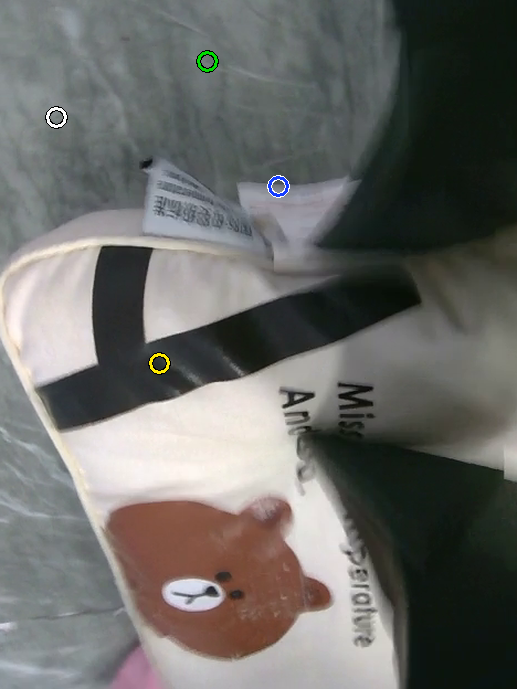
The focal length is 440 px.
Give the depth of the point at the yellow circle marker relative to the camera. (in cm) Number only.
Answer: 12.5
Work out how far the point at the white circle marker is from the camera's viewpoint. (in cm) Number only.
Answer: 16.5
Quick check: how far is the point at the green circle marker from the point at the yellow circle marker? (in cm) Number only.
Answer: 12.0
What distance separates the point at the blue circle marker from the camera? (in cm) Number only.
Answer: 18.4
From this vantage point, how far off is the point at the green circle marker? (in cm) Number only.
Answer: 16.2
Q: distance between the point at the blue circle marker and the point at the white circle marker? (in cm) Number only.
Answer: 9.2
